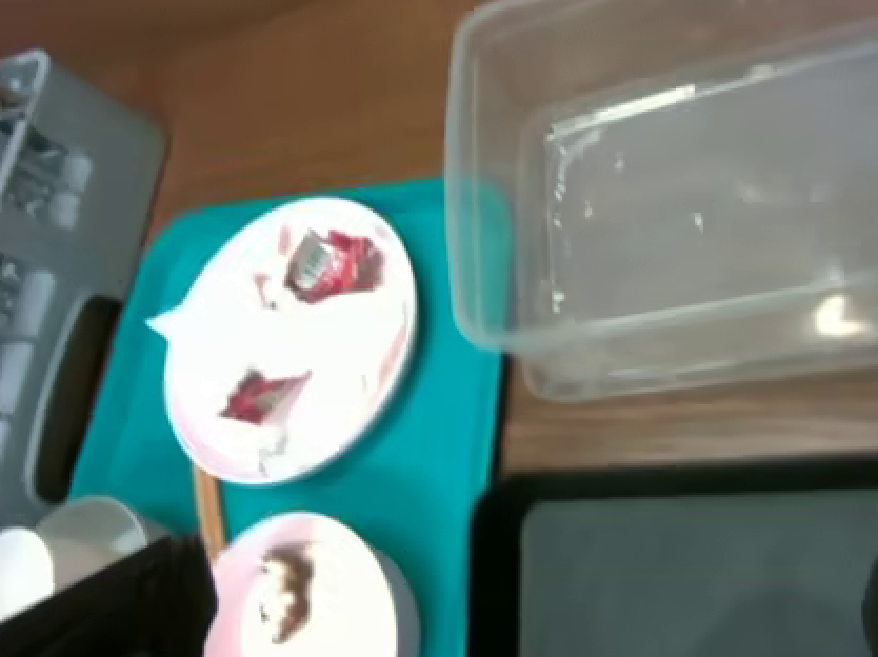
Depth aside, aligning with the smaller dish near (346, 651) needs a move of 0.095 metres left and 0.220 metres down.
Ignoring sideways offset, the smaller dish near (346, 651) is ahead of the fingertips along the gripper's pointing direction by 0.167 metres.
